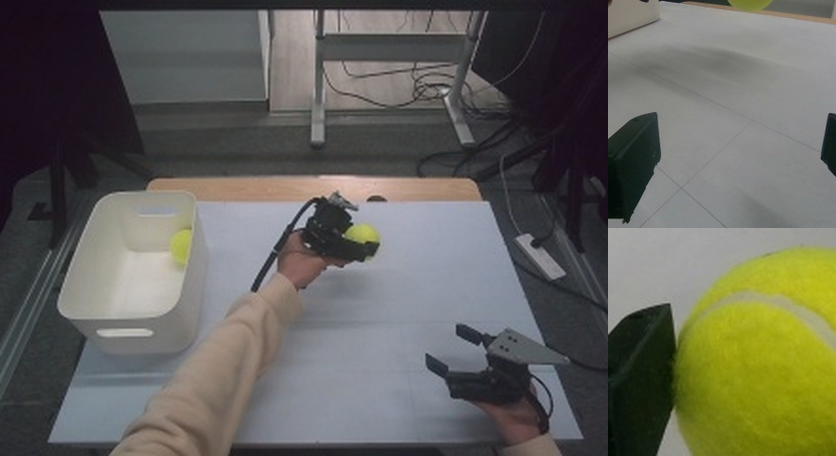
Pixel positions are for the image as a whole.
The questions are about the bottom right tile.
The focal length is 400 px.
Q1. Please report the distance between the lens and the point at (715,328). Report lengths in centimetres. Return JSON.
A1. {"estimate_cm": 8}

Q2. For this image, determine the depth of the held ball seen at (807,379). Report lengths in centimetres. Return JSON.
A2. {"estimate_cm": 7}

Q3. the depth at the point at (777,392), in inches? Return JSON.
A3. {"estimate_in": 3}

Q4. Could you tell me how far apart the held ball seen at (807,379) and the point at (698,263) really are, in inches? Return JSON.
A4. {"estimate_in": 8}

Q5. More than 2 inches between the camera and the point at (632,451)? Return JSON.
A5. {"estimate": true}

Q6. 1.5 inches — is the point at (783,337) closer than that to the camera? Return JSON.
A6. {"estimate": false}

